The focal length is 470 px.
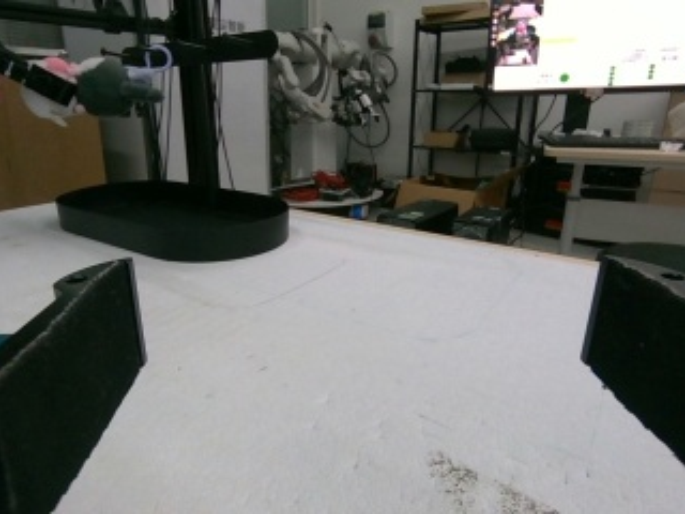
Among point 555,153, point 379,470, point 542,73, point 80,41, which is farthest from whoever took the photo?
point 80,41

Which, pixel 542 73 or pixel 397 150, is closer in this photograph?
pixel 542 73

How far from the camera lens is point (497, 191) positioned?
2.646 metres

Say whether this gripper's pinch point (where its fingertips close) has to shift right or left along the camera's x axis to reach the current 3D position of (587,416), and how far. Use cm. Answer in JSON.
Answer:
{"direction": "right", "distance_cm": 10.7}

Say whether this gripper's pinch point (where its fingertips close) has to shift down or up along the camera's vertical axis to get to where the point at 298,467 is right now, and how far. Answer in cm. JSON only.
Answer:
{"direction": "down", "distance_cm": 7.5}

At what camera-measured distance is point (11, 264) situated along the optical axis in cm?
38.5

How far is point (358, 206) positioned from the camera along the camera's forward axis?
3.026 metres

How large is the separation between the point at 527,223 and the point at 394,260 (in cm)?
261.0

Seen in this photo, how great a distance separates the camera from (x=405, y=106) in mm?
3286

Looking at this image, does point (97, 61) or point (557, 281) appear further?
point (97, 61)

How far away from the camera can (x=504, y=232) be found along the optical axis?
1857 mm

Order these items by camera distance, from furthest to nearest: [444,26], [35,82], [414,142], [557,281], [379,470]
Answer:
[414,142] → [444,26] → [35,82] → [557,281] → [379,470]

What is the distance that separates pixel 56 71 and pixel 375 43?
3.102m

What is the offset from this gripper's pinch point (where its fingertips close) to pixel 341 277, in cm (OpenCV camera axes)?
(-0.3, 1.0, 25.8)

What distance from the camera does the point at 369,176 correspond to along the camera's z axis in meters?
3.328

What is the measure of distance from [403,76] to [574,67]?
6.140 ft

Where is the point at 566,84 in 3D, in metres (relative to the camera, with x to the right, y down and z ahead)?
(0.716, -0.554, 1.535)

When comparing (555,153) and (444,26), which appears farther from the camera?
(444,26)

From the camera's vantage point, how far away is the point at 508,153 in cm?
296.8

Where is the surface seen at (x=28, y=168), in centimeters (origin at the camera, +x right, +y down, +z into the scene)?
(-129.0, -36.6, 182.3)

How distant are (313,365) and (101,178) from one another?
7.047 ft

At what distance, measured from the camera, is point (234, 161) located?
2333mm

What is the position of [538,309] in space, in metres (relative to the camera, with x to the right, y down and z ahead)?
(0.130, 0.035, 0.319)

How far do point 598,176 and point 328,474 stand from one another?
267.7 centimetres

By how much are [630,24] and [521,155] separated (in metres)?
1.514

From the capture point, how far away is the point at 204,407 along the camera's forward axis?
8.28 inches

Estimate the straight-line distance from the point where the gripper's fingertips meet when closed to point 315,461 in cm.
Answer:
10.2
